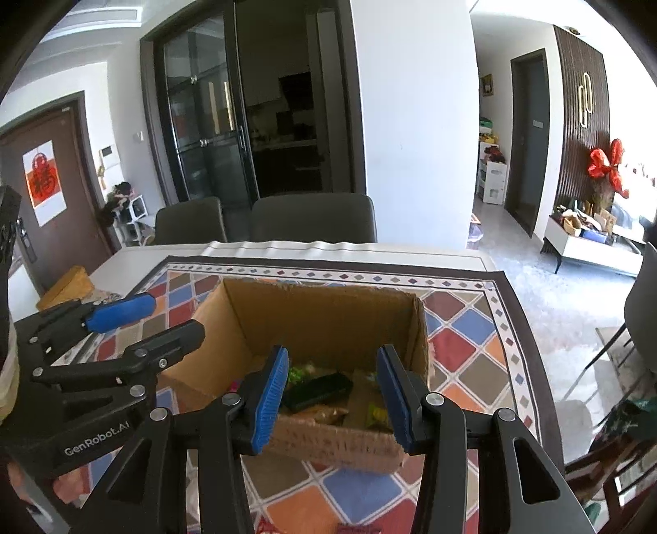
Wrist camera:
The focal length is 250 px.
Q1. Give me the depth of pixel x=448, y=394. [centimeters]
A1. roughly 29.2 cm

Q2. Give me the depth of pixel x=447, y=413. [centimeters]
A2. roughly 6.8 cm

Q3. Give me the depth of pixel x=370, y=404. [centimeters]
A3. roughly 29.0 cm

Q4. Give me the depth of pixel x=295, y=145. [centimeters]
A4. roughly 292.0 cm

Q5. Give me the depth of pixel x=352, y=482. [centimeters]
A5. roughly 21.8 cm

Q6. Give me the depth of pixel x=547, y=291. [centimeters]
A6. roughly 141.1 cm

